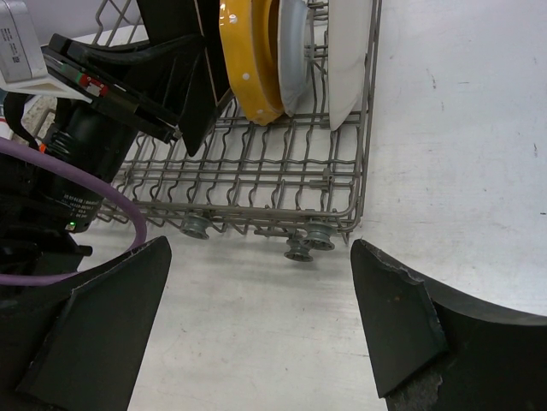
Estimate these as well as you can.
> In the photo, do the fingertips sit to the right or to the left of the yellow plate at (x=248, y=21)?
Right.
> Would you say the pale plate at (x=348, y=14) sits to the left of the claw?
No.
